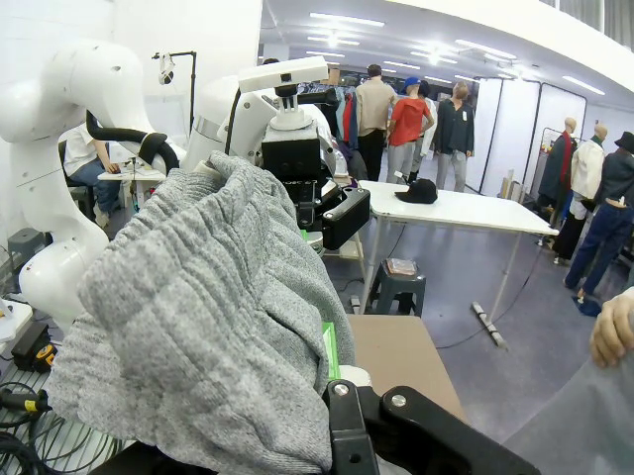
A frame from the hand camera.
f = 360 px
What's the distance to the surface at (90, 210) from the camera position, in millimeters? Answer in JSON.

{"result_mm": 2673}

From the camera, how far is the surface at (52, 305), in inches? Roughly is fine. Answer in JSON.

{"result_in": 22}

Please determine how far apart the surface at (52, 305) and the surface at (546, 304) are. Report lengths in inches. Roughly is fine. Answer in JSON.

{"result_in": 129}

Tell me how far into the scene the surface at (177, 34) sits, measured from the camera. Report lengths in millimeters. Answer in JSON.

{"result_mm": 3331}

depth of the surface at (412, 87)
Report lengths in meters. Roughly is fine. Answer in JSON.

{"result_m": 3.65}

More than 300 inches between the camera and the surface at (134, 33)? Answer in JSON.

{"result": false}

